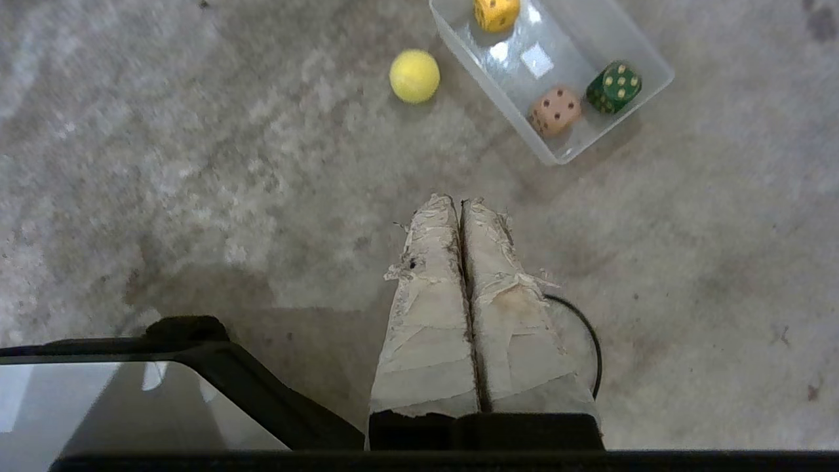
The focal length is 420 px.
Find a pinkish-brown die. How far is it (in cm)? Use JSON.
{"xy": [554, 110], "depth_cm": 53.0}
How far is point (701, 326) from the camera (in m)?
0.569
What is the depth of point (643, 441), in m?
0.574
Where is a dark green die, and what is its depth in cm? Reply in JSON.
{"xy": [613, 89], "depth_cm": 52.6}
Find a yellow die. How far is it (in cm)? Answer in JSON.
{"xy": [499, 20], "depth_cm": 55.6}
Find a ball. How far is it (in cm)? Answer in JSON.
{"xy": [415, 71], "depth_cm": 53.8}
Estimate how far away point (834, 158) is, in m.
0.565
